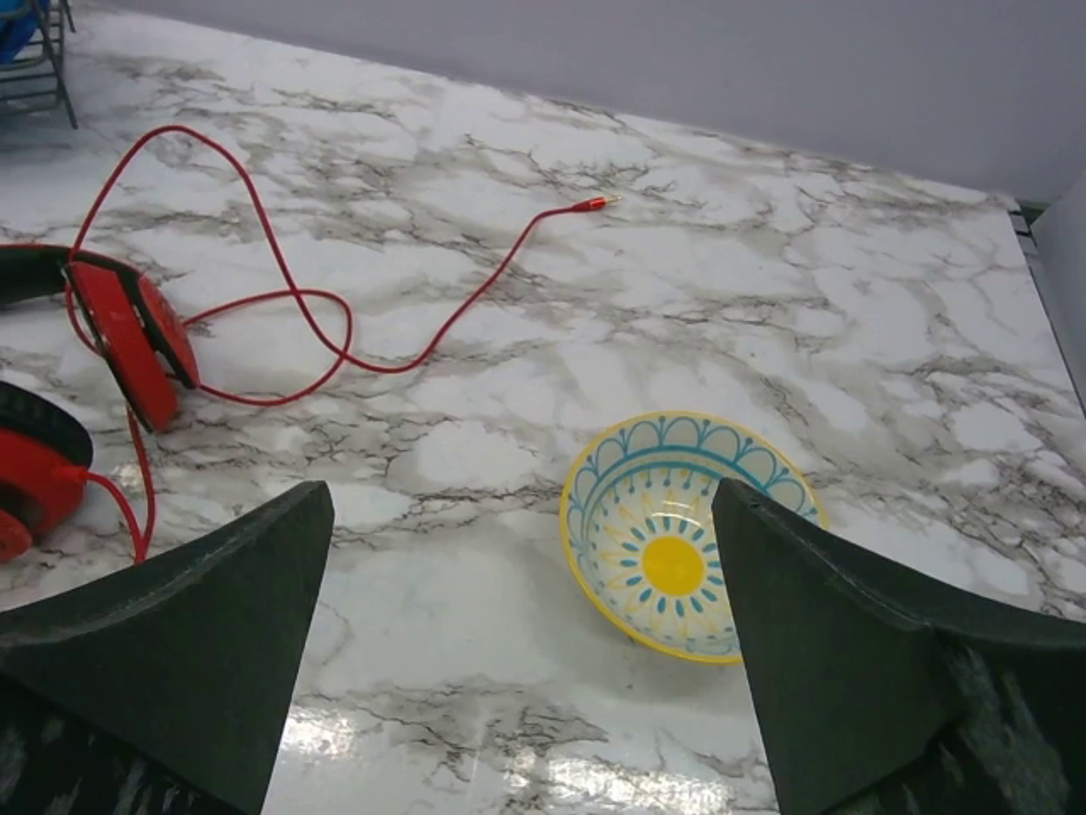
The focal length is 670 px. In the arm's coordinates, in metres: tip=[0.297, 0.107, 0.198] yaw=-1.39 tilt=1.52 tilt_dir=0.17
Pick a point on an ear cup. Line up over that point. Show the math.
Ear cup: at (123, 321)
Where the gripper would land: (490, 706)
Error right in the picture ≈ -0.175 m
Error up in the picture ≈ 0.140 m
Picture right, in the arm's axes = (cos(yaw), sin(yaw)) = (cos(-1.39), sin(-1.39)) = (0.180, -0.984)
Picture up, in the arm's axes = (-sin(yaw), cos(yaw)) = (0.984, 0.180)
Move = error right × picture right + error up × picture up = -0.175 × (0.180, -0.984) + 0.140 × (0.984, 0.180) = (0.106, 0.197) m
Goal = tip + move = (0.297, 0.107) + (0.106, 0.197) = (0.403, 0.304) m
Distance to move = √(0.106² + 0.197²) = 0.224 m
Lined up to begin with (within 0.02 m)? 0.224 ≥ 0.02, so no
